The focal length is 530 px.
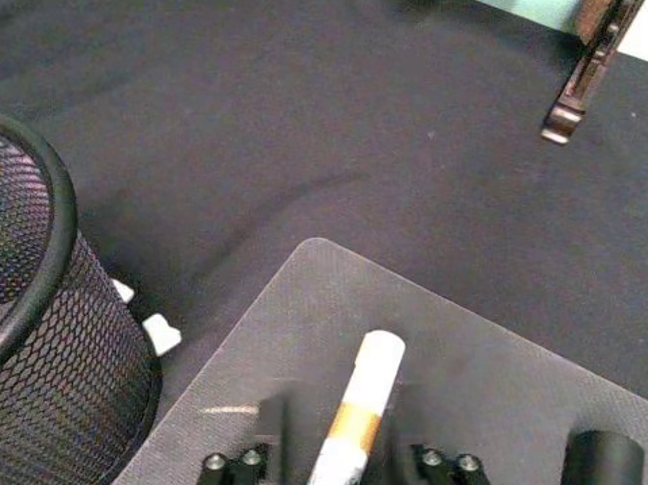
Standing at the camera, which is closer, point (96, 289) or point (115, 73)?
point (96, 289)

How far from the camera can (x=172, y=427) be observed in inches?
7.07

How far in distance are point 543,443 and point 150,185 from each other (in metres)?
0.194

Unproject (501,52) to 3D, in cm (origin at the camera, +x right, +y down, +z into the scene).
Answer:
(10.4, -11.2, 31.6)

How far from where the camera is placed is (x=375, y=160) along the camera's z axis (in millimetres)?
261

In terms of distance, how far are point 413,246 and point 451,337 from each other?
45 mm

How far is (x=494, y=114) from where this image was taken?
0.283 metres

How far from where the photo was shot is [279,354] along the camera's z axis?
7.80 inches

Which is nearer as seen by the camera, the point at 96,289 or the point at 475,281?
the point at 96,289

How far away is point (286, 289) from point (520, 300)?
0.095 meters

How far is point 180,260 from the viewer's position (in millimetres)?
224

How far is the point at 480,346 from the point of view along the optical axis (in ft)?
0.667

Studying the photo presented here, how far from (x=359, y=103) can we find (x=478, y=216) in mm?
91

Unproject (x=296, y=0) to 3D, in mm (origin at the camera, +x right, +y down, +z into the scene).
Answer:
(-17, -155, 342)

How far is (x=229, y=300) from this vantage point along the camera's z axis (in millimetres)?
213

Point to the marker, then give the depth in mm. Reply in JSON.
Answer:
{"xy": [346, 445], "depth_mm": 165}

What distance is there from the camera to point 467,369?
197 mm

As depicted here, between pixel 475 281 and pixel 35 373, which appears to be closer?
pixel 35 373
